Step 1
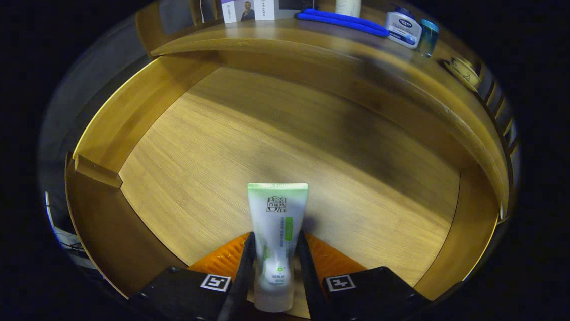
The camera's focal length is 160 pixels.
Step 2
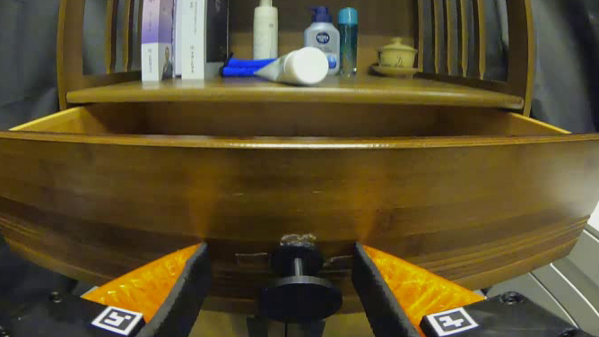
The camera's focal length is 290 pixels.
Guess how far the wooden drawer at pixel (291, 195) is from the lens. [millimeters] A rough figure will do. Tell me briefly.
138 mm from the camera.
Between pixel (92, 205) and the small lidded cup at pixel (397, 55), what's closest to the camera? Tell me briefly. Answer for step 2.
Going with pixel (92, 205).
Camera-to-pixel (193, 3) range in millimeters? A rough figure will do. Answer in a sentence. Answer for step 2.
Its depth is about 330 mm.
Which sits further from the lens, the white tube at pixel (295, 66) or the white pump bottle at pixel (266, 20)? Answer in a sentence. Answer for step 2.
The white pump bottle is further away.
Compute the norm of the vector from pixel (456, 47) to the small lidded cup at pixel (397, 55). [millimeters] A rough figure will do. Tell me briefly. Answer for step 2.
Just about 109 mm.
